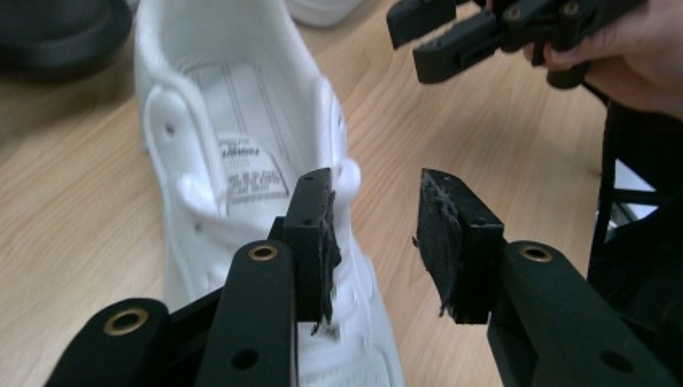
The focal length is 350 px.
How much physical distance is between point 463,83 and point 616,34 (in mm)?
161

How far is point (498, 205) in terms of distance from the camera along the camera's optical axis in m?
0.280

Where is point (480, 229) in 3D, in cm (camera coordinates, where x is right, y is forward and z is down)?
(3.0, 7.4, 0.8)

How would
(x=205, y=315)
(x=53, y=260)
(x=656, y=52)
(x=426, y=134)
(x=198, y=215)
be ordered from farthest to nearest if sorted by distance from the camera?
(x=426, y=134) > (x=656, y=52) > (x=53, y=260) > (x=198, y=215) > (x=205, y=315)

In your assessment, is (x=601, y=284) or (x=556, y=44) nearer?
(x=556, y=44)

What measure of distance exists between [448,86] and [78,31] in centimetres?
27.9

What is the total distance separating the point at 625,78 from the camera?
0.726ft

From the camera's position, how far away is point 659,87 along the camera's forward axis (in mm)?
212

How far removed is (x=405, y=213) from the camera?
244 mm

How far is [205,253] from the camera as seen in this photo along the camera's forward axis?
146mm

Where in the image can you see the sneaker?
(234, 137)

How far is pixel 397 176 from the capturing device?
10.10 inches

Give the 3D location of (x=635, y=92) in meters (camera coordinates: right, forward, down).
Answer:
(0.189, 0.223, -0.065)

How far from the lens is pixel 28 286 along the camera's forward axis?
6.12 inches

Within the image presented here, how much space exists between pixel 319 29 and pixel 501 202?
210mm

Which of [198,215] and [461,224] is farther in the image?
[198,215]

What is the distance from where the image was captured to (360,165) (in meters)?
0.250

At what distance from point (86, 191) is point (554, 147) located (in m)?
0.382
